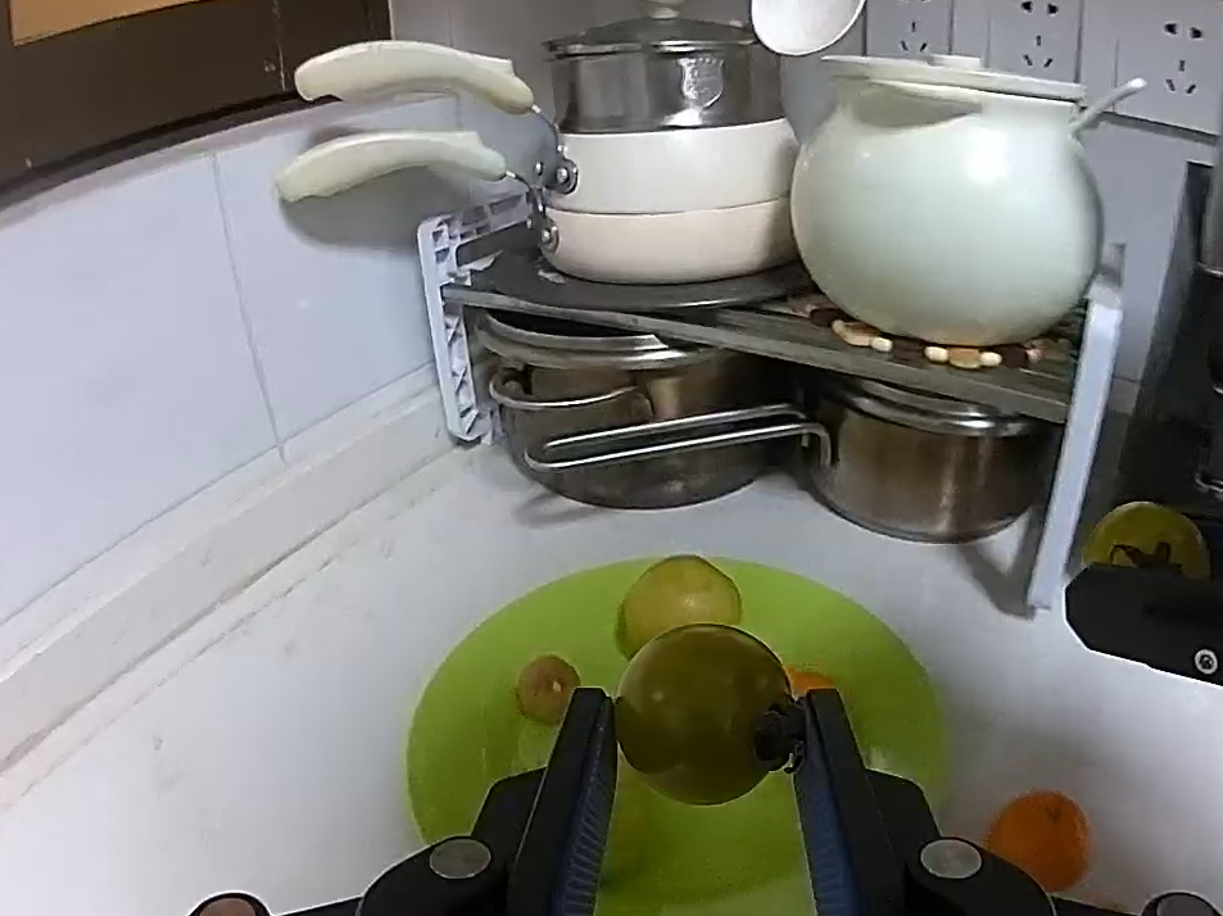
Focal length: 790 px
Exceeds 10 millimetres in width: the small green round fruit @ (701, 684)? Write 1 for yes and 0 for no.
1
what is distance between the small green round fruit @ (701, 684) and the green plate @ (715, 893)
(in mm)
Approximately 181 millimetres
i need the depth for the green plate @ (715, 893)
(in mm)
Approximately 257 millimetres
